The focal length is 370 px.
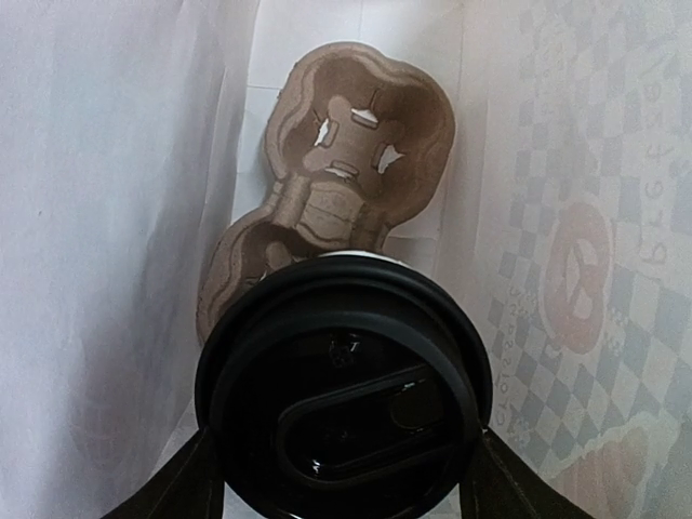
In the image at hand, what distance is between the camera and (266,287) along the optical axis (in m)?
0.094

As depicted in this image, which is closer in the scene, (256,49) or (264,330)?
(264,330)

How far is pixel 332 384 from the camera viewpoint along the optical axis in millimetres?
85

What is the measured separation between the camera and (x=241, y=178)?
0.255 m

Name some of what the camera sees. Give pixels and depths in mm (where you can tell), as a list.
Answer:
- brown cardboard cup carrier (351, 162)
- takeout coffee (341, 396): 83 mm

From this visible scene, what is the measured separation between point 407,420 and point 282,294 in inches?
1.74

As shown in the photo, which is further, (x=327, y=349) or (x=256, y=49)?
(x=256, y=49)

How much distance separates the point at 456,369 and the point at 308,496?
0.051m

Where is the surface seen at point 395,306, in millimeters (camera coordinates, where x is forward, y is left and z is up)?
(87, -14, -12)

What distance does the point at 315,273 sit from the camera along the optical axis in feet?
0.305

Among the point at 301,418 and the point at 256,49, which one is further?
the point at 256,49

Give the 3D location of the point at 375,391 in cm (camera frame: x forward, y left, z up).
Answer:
(8.3, -0.9, -3.1)

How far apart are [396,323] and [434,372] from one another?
15 millimetres

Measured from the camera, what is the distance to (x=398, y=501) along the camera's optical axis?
84mm

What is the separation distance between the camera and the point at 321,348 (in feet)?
0.275

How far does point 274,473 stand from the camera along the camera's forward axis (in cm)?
7.9

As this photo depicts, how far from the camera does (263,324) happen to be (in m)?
0.085

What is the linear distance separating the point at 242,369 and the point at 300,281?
0.086 ft
